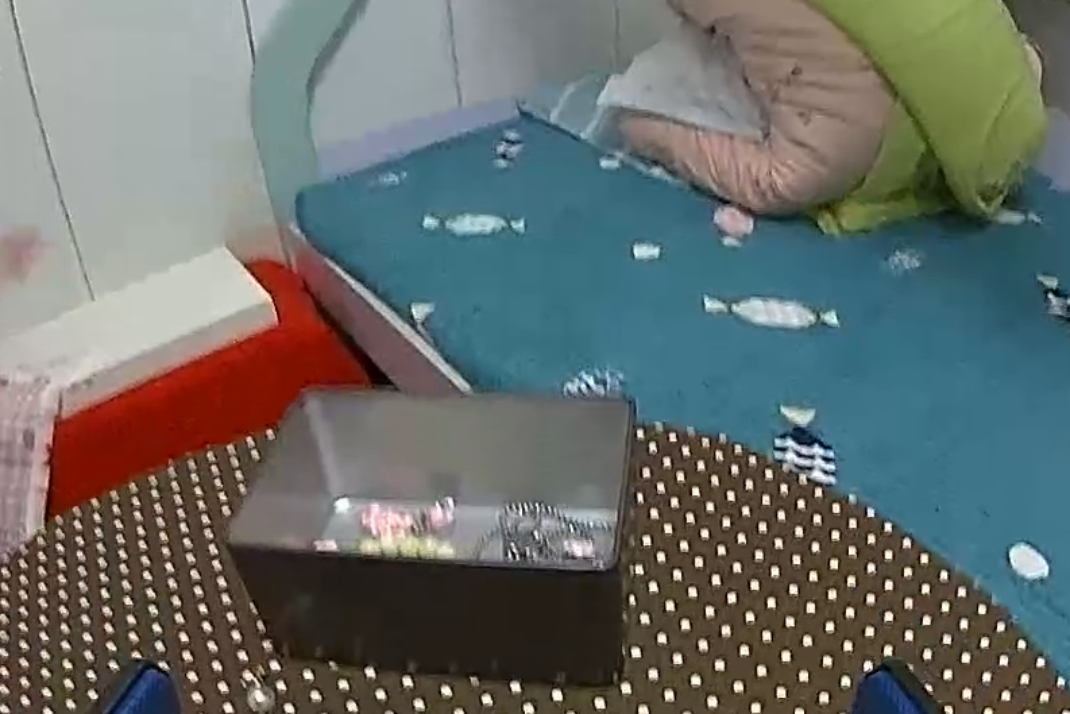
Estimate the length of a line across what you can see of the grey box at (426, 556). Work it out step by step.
Physical size ≈ 11.5 cm
Opposite edges: (419, 673), (437, 394)
Size in pixels = sqrt((437 - 419)^2 + (673 - 394)^2) = 280 px
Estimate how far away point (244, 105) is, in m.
1.363
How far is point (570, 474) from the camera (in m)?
0.358
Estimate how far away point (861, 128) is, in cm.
107.0
